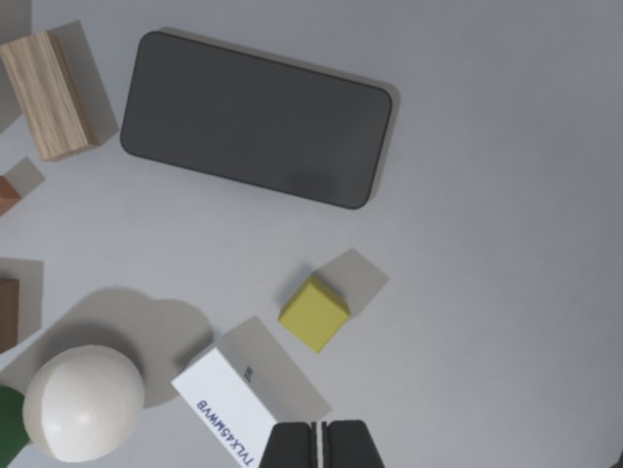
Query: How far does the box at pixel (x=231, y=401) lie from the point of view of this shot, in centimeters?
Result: 29.5 cm.
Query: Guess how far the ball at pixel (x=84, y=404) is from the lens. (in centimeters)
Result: 25.8 cm.
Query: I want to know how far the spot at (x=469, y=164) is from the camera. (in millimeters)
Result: 307 mm.
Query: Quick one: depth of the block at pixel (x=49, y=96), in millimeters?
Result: 286 mm.
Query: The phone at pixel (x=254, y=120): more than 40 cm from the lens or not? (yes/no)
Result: No.
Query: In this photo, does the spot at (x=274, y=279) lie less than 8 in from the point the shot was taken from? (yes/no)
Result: No.
